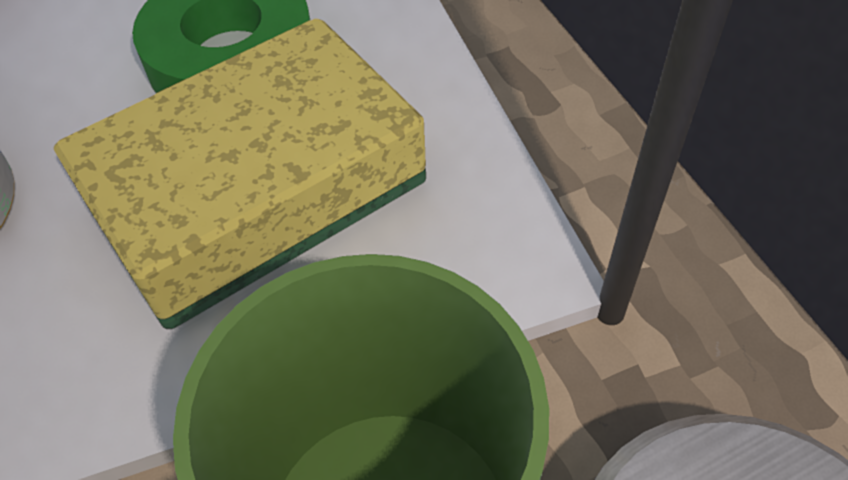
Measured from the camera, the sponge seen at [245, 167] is twenty-five centimetres away.
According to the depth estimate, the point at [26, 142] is thirty-one centimetres from the camera.
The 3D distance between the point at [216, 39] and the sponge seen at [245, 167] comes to eleven centimetres.
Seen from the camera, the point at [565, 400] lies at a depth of twenty-five centimetres.
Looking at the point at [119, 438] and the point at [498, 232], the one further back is the point at [498, 232].
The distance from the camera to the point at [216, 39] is thirty-four centimetres.
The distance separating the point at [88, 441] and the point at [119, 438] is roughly one centimetre.
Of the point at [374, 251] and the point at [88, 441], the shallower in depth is the point at [88, 441].
